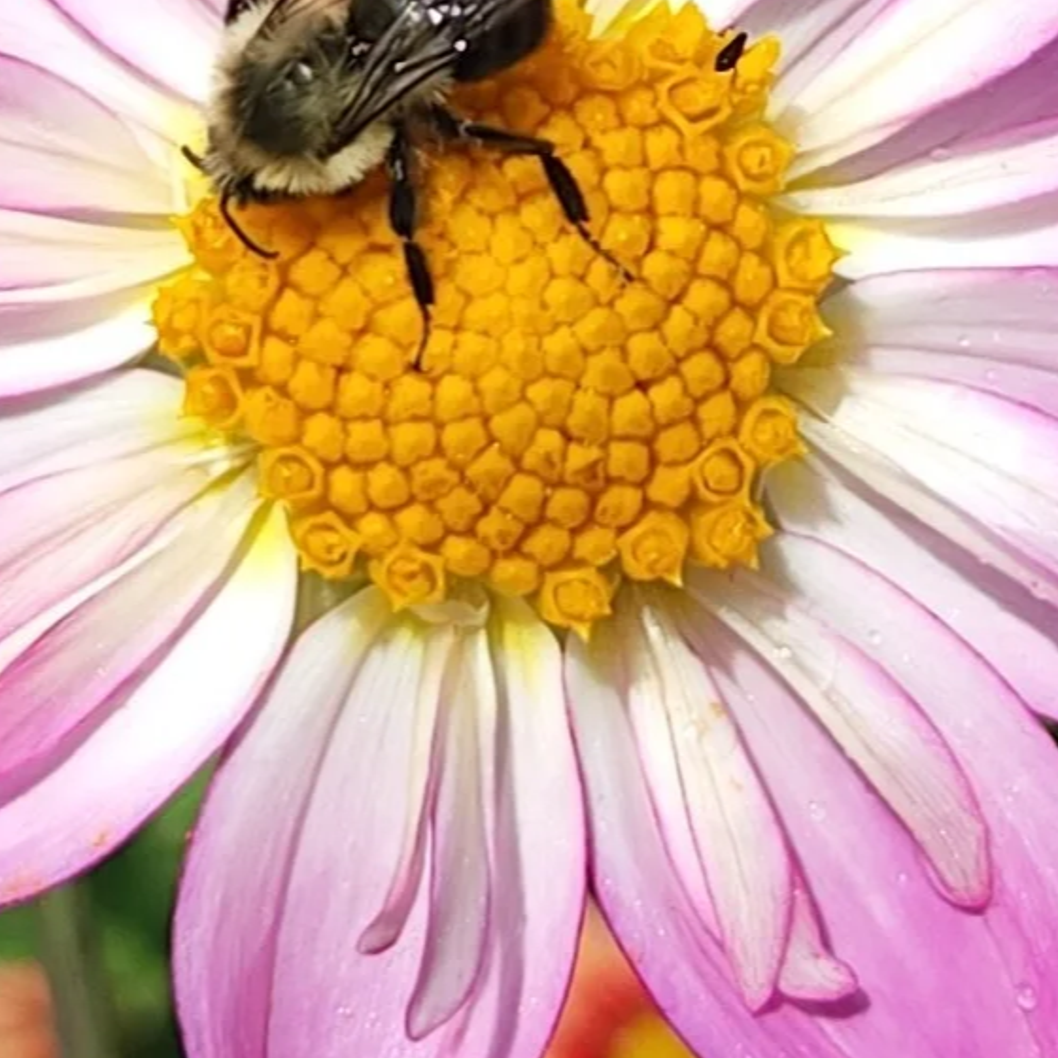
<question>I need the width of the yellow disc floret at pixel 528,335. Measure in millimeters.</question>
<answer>20 millimeters</answer>
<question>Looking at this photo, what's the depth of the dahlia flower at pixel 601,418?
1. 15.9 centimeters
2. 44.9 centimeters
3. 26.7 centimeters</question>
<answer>1</answer>
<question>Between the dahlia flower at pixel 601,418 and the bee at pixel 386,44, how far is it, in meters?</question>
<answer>0.016 meters</answer>
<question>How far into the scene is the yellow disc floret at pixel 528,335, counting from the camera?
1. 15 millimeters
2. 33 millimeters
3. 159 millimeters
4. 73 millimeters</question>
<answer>3</answer>
